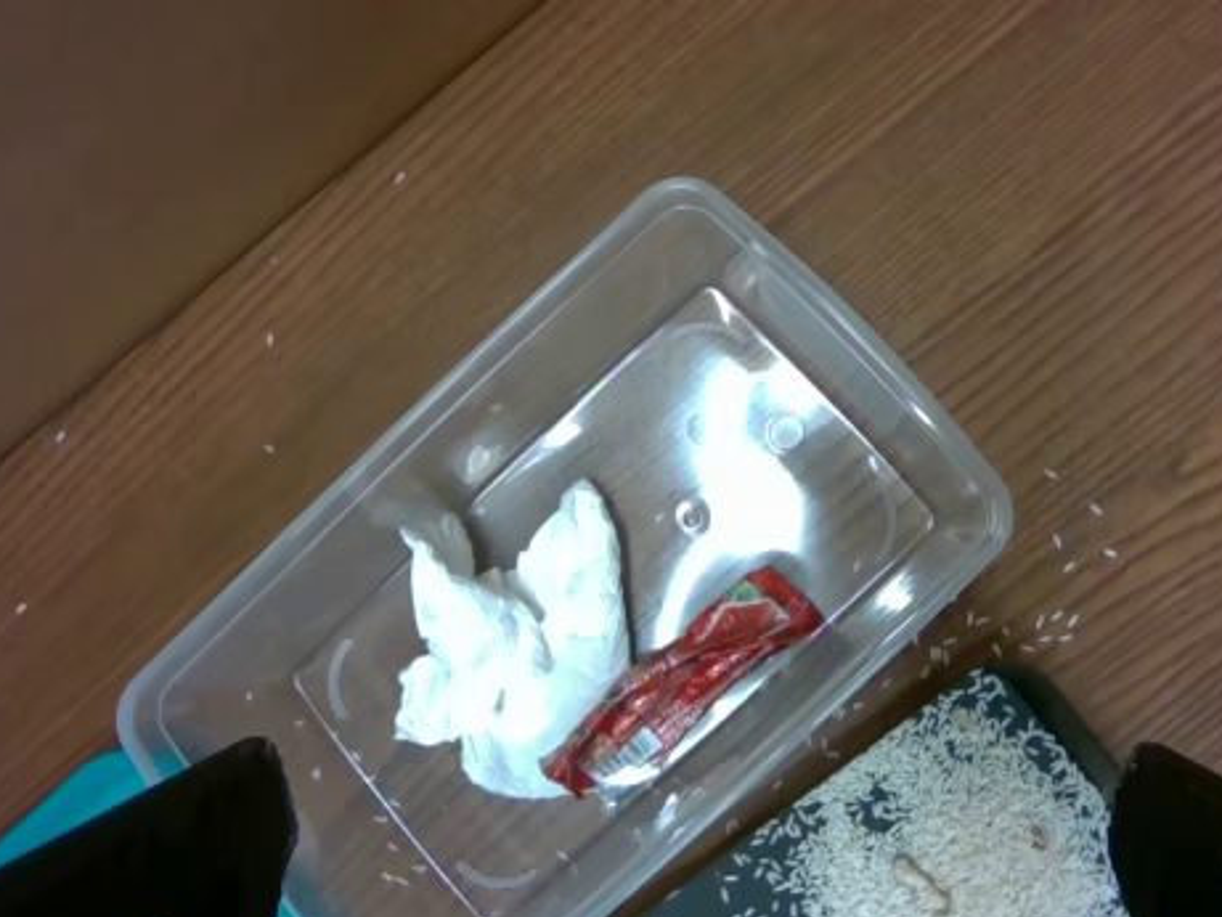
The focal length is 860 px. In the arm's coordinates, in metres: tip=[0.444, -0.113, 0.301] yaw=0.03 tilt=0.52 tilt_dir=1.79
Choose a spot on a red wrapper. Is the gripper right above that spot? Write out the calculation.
Red wrapper: pixel (762, 618)
Where the gripper would land: (772, 603)
Gap right in the image ≈ -0.005 m
Gap up in the image ≈ -0.007 m
Image right, in the arm's axes = (cos(yaw), sin(yaw)) = (cos(0.03), sin(0.03)) = (1.000, 0.030)
Image up, in the arm's axes = (-sin(yaw), cos(yaw)) = (-0.030, 1.000)
Move = gap right * image right + gap up * image up = -0.005 * (1.000, 0.030) + (-0.007) * (-0.030, 1.000) = (-0.005, -0.007) m
New position = tip + move = (0.444, -0.113) + (-0.005, -0.007) = (0.439, -0.120) m
Distance to move = sqrt((-0.005)^2 + (-0.007)^2) = 0.009 m
Lined up (within 0.02 m)? 0.009 < 0.02, so yes
